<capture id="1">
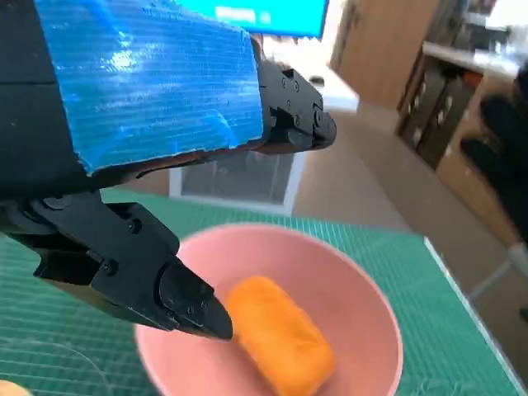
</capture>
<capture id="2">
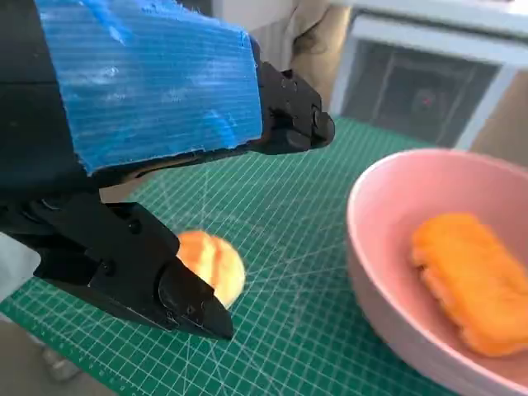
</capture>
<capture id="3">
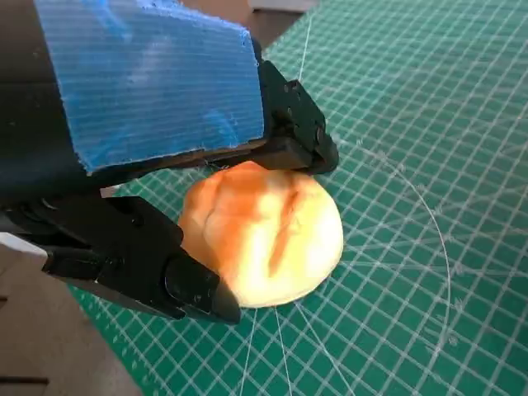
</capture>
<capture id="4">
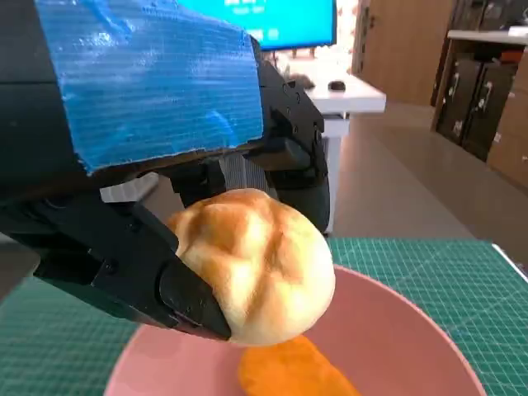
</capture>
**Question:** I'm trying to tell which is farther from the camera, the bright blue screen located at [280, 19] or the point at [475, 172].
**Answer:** The point at [475, 172]

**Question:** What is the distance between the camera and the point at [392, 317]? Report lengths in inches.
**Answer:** About 8.6 in

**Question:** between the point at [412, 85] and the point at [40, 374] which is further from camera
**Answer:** The point at [412, 85]

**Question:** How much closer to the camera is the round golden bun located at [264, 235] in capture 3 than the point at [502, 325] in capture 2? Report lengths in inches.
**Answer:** 3.1 in

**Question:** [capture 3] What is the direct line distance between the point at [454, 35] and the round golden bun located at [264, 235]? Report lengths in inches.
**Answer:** About 7.9 in

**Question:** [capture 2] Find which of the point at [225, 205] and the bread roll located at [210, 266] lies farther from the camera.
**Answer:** The point at [225, 205]

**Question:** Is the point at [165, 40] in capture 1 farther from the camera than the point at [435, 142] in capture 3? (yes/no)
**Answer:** No

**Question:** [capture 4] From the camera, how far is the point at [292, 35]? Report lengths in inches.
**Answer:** About 40.3 in

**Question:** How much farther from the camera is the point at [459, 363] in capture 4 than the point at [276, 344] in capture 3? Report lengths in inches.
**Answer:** 1.3 in

